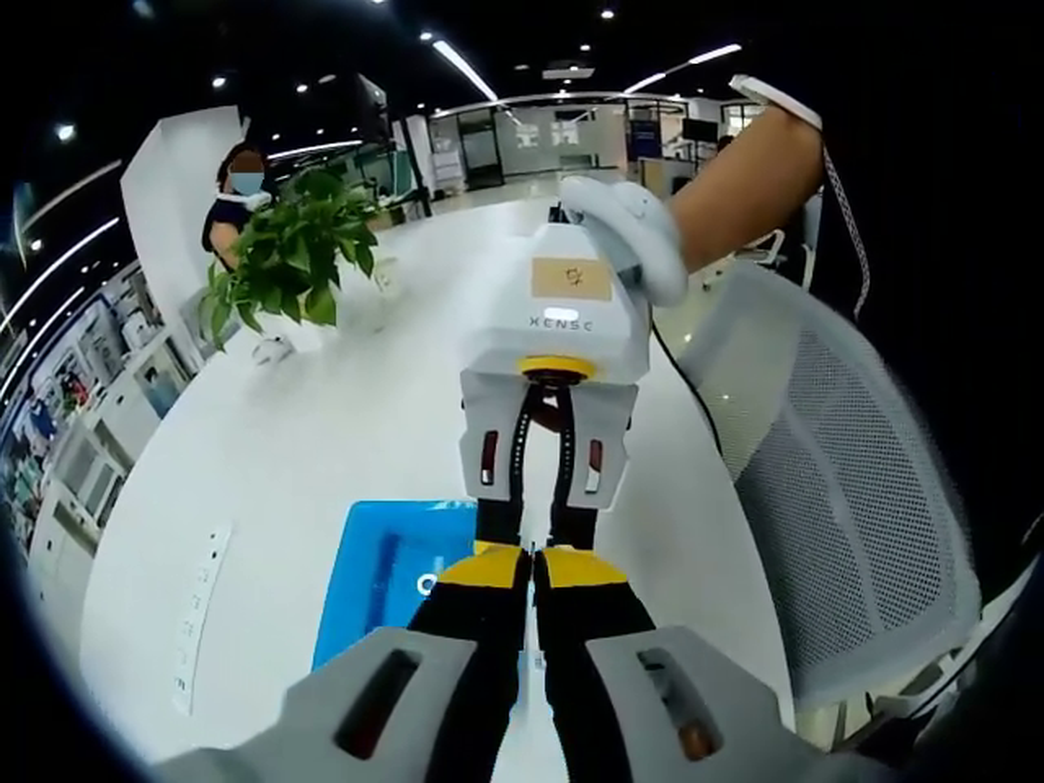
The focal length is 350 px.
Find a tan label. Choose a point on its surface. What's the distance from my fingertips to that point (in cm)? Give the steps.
Where the fingertips would meet: at (539, 554), depth ≈ 11.6 cm
Tan label: at (560, 278), depth ≈ 10.3 cm
Forward = object depth - fingertip depth = 10.3 - 11.6 = -1.3 cm
Right of the fingertips ≈ 0.6 cm
Down from the fingertips ≈ -9.4 cm
Distance = √(forward² + right² + down²) = √((-1.3)² + 0.6² + (-9.4)²) = 9.5 cm
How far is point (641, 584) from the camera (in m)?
0.227
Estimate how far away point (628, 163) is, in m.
4.858
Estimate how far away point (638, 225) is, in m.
0.102
